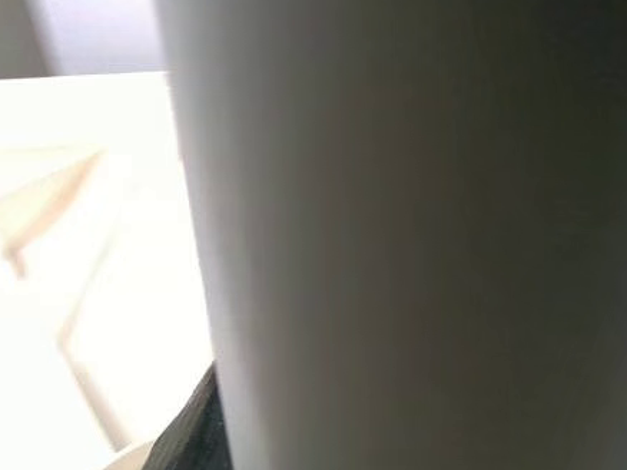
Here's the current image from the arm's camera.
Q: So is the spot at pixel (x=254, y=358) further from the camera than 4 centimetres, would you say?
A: yep
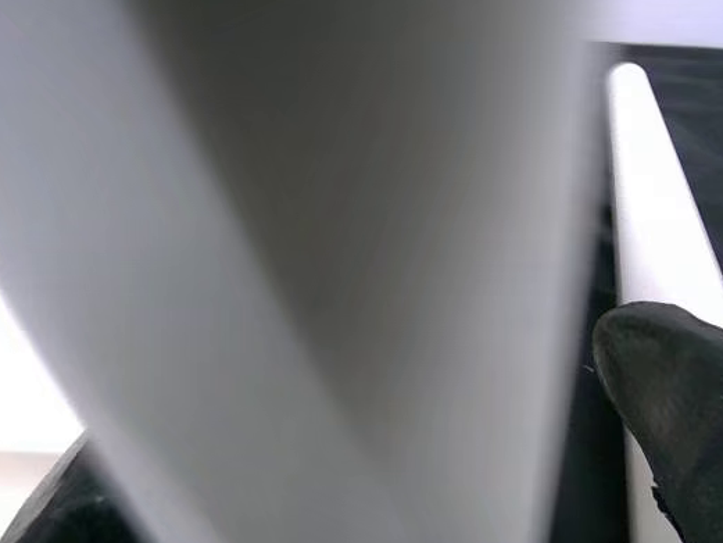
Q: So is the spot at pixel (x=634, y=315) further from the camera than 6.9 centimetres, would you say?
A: yep
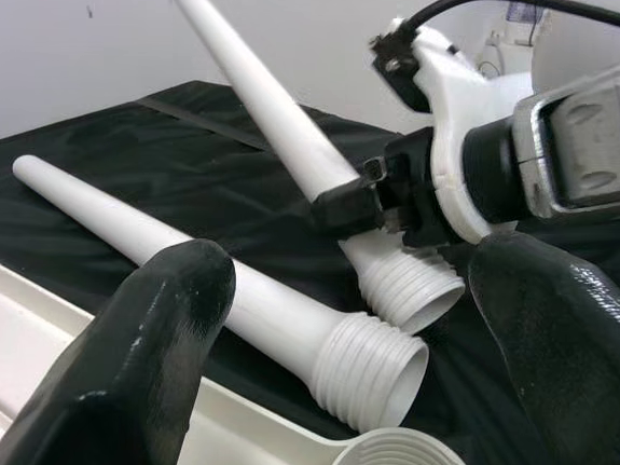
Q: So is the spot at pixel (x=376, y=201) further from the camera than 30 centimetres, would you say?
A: nope
